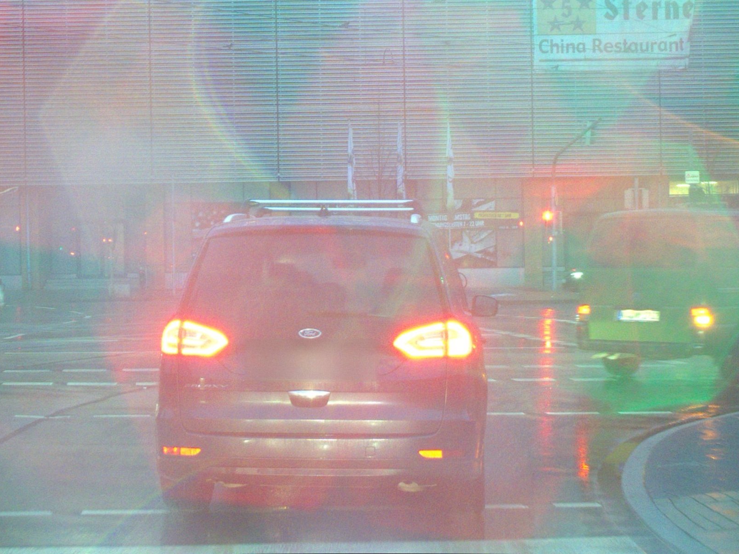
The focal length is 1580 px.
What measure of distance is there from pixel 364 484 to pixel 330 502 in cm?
19

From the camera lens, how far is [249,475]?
8003mm

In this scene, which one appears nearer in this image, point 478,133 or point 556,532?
point 556,532

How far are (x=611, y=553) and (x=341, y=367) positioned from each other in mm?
1690

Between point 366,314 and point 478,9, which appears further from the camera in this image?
point 478,9

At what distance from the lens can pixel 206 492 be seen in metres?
8.01

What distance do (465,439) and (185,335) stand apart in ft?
4.98

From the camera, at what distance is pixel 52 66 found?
67.0 metres

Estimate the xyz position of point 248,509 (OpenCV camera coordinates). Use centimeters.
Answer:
(-60, 115, 786)

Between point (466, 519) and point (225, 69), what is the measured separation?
6002 cm

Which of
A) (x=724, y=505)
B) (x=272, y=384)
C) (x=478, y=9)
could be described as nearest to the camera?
(x=272, y=384)

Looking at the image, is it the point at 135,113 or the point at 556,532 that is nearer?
the point at 556,532

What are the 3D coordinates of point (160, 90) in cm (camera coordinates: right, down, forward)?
(-882, -784, 6682)

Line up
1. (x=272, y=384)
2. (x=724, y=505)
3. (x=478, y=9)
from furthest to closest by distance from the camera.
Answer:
(x=478, y=9), (x=724, y=505), (x=272, y=384)

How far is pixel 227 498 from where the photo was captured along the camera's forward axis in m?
8.04

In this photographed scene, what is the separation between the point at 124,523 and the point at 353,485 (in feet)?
3.81

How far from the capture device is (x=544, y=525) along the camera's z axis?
794 cm

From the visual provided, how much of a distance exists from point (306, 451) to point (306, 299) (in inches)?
30.1

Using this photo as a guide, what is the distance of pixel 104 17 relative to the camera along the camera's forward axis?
66946 mm

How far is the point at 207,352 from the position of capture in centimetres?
808

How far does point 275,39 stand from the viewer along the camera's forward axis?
66.7m

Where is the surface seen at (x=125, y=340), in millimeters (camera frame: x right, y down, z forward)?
(-1228, 314, 7952)

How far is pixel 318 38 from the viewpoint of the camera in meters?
66.8
